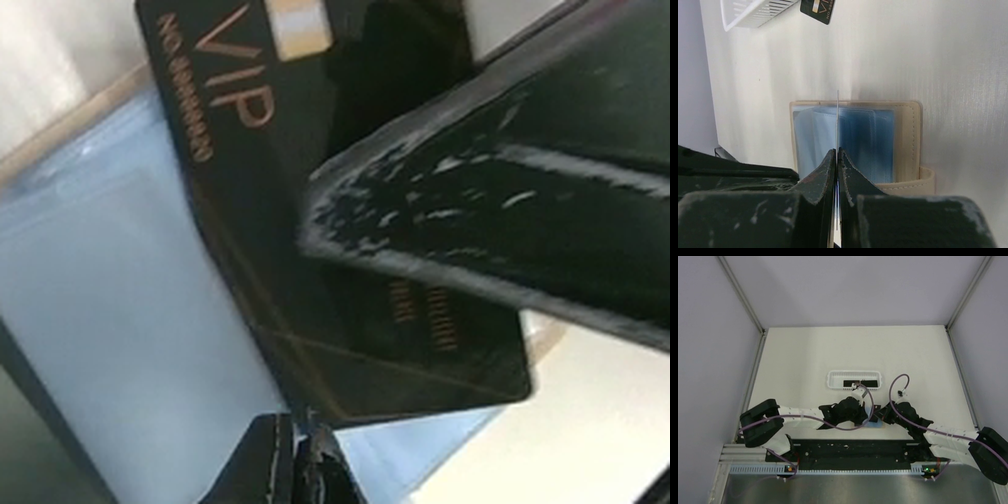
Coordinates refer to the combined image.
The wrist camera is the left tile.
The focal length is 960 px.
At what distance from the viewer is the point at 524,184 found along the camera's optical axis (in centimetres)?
15.5

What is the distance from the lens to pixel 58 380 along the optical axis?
168 millimetres

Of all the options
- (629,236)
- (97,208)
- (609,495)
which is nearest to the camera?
(629,236)

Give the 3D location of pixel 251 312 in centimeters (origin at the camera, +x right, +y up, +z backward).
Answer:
(-1.6, -1.1, -17.7)

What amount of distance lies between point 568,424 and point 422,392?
0.066 meters

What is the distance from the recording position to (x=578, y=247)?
0.512ft

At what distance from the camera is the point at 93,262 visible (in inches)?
6.78

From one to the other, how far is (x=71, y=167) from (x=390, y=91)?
2.32 inches

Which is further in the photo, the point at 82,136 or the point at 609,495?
the point at 609,495

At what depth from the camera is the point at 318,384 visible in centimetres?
18.1

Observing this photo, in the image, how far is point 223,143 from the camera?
16.8cm

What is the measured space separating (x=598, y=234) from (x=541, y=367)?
7.7 centimetres

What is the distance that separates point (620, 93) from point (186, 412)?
0.094 meters

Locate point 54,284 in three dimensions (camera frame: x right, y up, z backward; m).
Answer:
(-0.050, -0.006, -0.169)

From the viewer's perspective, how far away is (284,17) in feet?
0.528

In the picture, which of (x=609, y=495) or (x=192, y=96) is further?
(x=609, y=495)

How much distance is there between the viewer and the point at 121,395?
0.173 m

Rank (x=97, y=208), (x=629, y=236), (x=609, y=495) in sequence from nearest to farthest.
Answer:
(x=629, y=236) < (x=97, y=208) < (x=609, y=495)

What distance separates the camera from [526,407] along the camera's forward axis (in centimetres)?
22.3

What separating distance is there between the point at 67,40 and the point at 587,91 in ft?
0.306

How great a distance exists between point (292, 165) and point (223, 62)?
0.068ft

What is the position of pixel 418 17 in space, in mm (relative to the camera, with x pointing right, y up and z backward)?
(13, 37, -159)
